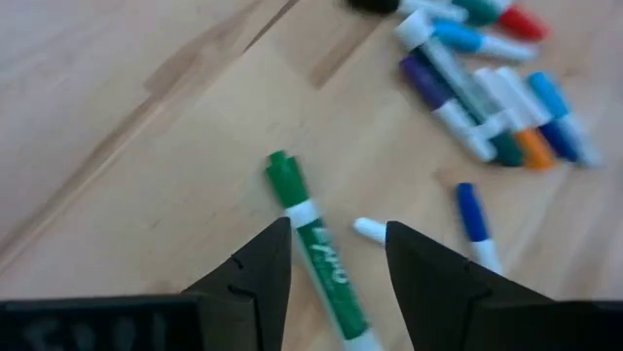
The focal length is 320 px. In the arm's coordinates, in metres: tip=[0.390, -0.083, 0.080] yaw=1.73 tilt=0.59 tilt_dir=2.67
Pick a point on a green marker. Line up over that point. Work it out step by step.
Green marker: pixel (329, 277)
Where the gripper would land: (298, 229)
Gap right in the picture ~ 0.015 m
Gap up in the picture ~ -0.024 m
Picture right, in the arm's axes = (cos(yaw), sin(yaw)) = (cos(1.73), sin(1.73)) = (-0.159, 0.987)
Picture up, in the arm's axes = (-sin(yaw), cos(yaw)) = (-0.987, -0.159)
Move = gap right * picture right + gap up * picture up = 0.015 * (-0.159, 0.987) + (-0.024) * (-0.987, -0.159) = (0.021, 0.019) m
New position = tip + move = (0.390, -0.083) + (0.021, 0.019) = (0.411, -0.064) m
Length of the move = sqrt(0.021**2 + 0.019**2) = 0.028 m
Lined up to begin with (within 0.02 m)? 0.028 >= 0.02, so no
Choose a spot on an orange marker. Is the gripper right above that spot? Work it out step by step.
Orange marker: pixel (539, 156)
Where the gripper would land: (298, 229)
Gap right in the picture ~ 0.173 m
Gap up in the picture ~ 0.046 m
Picture right, in the arm's axes = (cos(yaw), sin(yaw)) = (cos(1.73), sin(1.73)) = (-0.159, 0.987)
Picture up, in the arm's axes = (-sin(yaw), cos(yaw)) = (-0.987, -0.159)
Move = gap right * picture right + gap up * picture up = 0.173 * (-0.159, 0.987) + 0.046 * (-0.987, -0.159) = (-0.073, 0.163) m
New position = tip + move = (0.390, -0.083) + (-0.073, 0.163) = (0.317, 0.080) m
Length of the move = sqrt((-0.073)**2 + 0.163**2) = 0.179 m
Lined up (within 0.02 m)? 0.179 >= 0.02, so no
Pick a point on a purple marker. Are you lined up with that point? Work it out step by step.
Purple marker: pixel (435, 93)
Where the gripper would land: (298, 229)
Gap right in the picture ~ 0.086 m
Gap up in the picture ~ 0.079 m
Picture right, in the arm's axes = (cos(yaw), sin(yaw)) = (cos(1.73), sin(1.73)) = (-0.159, 0.987)
Picture up, in the arm's axes = (-sin(yaw), cos(yaw)) = (-0.987, -0.159)
Move = gap right * picture right + gap up * picture up = 0.086 * (-0.159, 0.987) + 0.079 * (-0.987, -0.159) = (-0.092, 0.072) m
New position = tip + move = (0.390, -0.083) + (-0.092, 0.072) = (0.298, -0.011) m
Length of the move = sqrt((-0.092)**2 + 0.072**2) = 0.117 m
Lined up (within 0.02 m)? 0.117 >= 0.02, so no
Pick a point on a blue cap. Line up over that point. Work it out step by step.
Blue cap: pixel (546, 89)
Where the gripper would land: (298, 229)
Gap right in the picture ~ 0.179 m
Gap up in the picture ~ 0.094 m
Picture right, in the arm's axes = (cos(yaw), sin(yaw)) = (cos(1.73), sin(1.73)) = (-0.159, 0.987)
Picture up, in the arm's axes = (-sin(yaw), cos(yaw)) = (-0.987, -0.159)
Move = gap right * picture right + gap up * picture up = 0.179 * (-0.159, 0.987) + 0.094 * (-0.987, -0.159) = (-0.121, 0.162) m
New position = tip + move = (0.390, -0.083) + (-0.121, 0.162) = (0.269, 0.079) m
Length of the move = sqrt((-0.121)**2 + 0.162**2) = 0.202 m
Lined up to begin with (within 0.02 m)? 0.202 >= 0.02, so no
